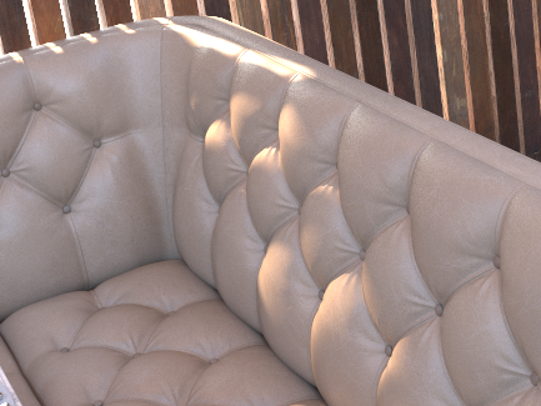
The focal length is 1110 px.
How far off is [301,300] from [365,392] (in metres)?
0.26

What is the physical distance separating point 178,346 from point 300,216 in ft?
1.54

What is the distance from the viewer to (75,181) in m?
2.74

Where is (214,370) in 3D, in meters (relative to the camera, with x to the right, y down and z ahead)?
(-0.12, 0.34, 2.38)

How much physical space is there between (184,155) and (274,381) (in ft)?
2.17

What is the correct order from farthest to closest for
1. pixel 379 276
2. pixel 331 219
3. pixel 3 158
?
pixel 3 158, pixel 331 219, pixel 379 276

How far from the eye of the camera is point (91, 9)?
290 centimetres

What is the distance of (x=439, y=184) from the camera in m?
1.84

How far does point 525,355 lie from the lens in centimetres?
171

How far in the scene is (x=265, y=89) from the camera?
2.37m

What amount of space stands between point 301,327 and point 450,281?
0.51 m

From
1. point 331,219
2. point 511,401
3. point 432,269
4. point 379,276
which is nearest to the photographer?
point 511,401

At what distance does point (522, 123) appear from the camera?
3735mm

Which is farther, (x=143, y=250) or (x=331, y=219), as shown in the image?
(x=143, y=250)

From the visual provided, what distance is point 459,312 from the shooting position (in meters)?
1.80

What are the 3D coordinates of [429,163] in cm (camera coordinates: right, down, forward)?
(27, -7, 189)

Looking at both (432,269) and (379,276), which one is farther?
(379,276)

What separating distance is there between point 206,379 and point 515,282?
2.90 feet

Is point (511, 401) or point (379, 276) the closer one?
point (511, 401)

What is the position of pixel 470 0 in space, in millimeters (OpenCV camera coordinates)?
(633, -636, 3466)

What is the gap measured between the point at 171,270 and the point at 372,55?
1.01 m

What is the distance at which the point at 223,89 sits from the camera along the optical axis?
256 centimetres

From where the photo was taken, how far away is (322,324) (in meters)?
2.16
